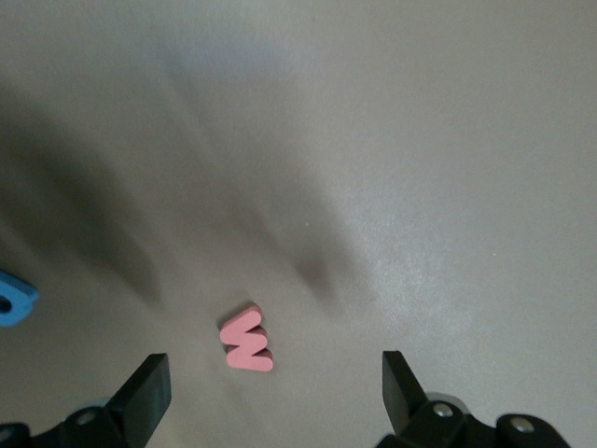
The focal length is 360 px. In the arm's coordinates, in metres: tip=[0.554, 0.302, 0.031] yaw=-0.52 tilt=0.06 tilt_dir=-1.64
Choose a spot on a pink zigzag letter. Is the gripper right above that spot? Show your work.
Pink zigzag letter: at (243, 333)
Where the gripper would land: (278, 323)
Error right in the picture: about -0.018 m
Error up in the picture: about -0.002 m
Picture right, in the arm's axes = (cos(yaw), sin(yaw)) = (cos(-0.52), sin(-0.52)) = (0.868, -0.497)
Picture up, in the arm's axes = (-sin(yaw), cos(yaw)) = (0.497, 0.868)
Move = error right * picture right + error up * picture up = -0.018 * (0.868, -0.497) + (-0.002) * (0.497, 0.868) = (-0.017, 0.007) m
New position = tip + move = (0.554, 0.302) + (-0.017, 0.007) = (0.537, 0.309) m
Length of the move = sqrt((-0.017)^2 + 0.007^2) = 0.018 m
Lined up (within 0.02 m)? 0.018 < 0.02, so yes
